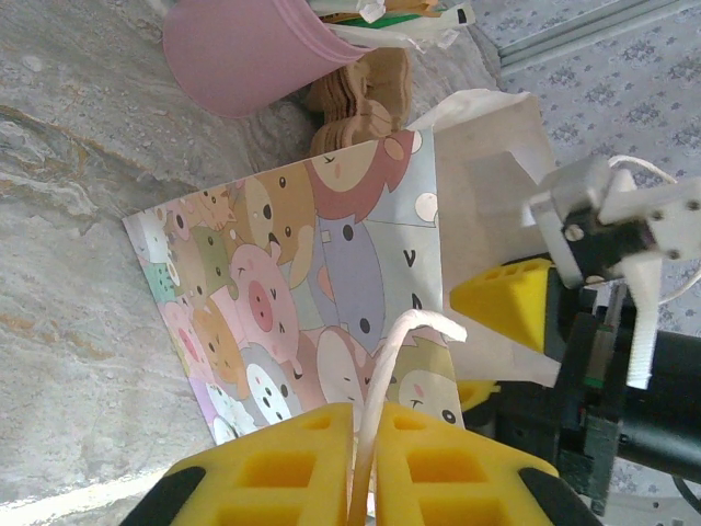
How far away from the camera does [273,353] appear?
8.77 inches

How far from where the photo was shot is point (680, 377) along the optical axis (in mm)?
160

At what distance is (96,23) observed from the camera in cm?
31.4

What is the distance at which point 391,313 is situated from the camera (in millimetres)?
152

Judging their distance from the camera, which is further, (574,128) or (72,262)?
(574,128)

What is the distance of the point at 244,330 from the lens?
0.239m

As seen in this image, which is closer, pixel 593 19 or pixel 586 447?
pixel 586 447

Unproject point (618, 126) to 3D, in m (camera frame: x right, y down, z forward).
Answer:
(0.478, -0.250, 0.775)

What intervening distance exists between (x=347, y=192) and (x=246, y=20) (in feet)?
0.660

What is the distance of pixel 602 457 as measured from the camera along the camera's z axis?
0.488 ft

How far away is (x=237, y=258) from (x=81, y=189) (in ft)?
0.534

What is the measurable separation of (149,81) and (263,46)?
0.111 meters

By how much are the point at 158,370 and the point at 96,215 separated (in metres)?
0.125

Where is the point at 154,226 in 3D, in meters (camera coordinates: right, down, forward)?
(-0.133, -0.025, 0.284)

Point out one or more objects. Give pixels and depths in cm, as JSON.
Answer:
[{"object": "pink holder", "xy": [241, 54], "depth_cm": 30.7}]

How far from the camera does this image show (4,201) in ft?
0.880

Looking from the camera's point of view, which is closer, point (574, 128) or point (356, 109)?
point (356, 109)

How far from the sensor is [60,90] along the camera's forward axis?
11.58 inches
